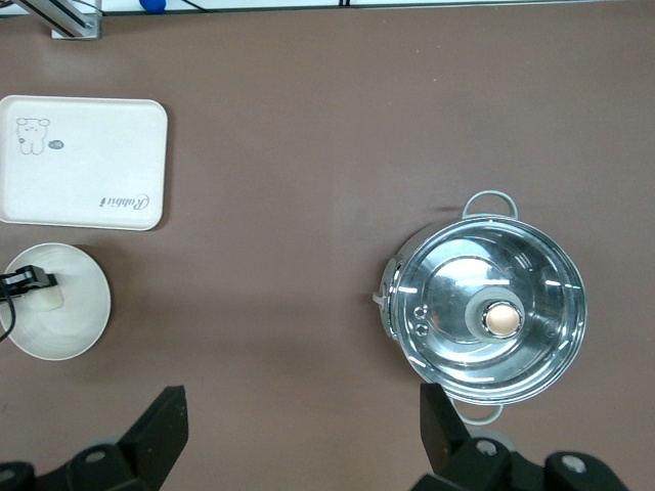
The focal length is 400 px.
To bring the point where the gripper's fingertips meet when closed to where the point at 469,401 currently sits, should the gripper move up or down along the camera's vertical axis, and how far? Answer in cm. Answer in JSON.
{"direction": "down", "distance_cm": 13.6}

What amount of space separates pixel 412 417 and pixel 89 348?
546 mm

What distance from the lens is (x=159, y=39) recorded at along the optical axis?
669 mm

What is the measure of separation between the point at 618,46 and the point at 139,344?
3.009 ft

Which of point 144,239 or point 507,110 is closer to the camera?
point 507,110

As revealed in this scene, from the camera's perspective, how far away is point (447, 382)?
51.8cm

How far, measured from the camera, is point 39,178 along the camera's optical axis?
2.234ft

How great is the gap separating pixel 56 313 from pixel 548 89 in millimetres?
898

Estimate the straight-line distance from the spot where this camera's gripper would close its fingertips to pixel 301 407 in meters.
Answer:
0.534

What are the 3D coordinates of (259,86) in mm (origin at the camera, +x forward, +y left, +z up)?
(657, 117, 268)

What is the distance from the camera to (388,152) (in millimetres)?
643

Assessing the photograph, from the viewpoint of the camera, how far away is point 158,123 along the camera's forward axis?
664mm

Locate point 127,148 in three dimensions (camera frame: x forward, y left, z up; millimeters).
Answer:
(668, 344, 167)

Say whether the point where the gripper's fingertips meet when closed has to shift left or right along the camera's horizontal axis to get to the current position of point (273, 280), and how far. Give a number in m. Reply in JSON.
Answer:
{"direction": "left", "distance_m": 0.082}

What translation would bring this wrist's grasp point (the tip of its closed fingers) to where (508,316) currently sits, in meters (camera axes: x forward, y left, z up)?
(0.289, -0.215, -0.020)

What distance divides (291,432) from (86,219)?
50.3 cm

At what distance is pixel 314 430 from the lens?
2.144ft

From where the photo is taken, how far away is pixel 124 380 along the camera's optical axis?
0.678 meters

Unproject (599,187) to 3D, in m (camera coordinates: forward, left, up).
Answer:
(0.619, -0.425, 0.094)

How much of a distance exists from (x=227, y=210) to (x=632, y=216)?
648 millimetres

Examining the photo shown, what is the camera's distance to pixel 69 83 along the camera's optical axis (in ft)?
2.230

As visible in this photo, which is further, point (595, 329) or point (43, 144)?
point (43, 144)

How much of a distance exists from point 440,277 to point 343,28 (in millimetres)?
436

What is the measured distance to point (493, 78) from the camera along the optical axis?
2.067ft
